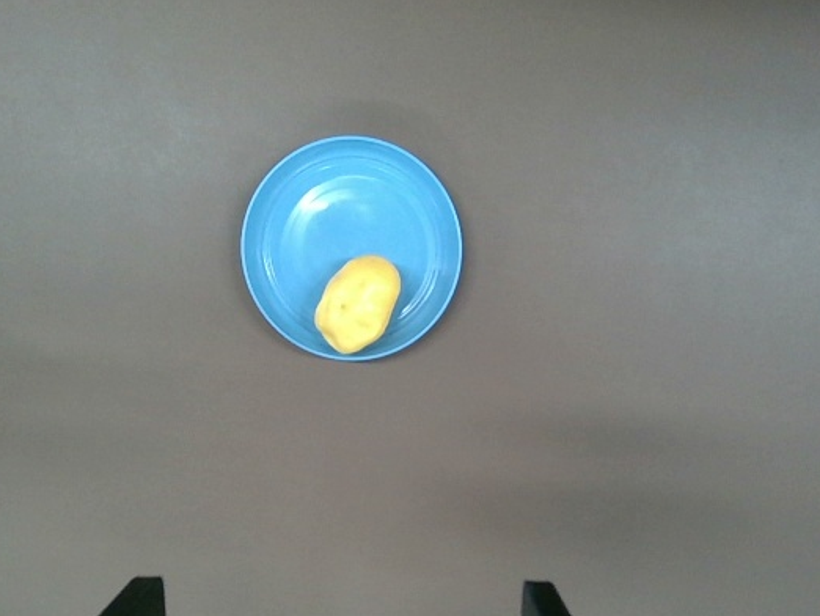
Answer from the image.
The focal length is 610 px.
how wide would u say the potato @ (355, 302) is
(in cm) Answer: 6.4 centimeters
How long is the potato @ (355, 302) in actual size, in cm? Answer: 9.3 centimeters
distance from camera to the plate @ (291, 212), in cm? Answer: 55.9 centimeters
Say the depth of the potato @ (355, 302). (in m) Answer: 0.529 meters
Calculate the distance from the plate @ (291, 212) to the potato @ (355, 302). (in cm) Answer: 10.9 centimeters
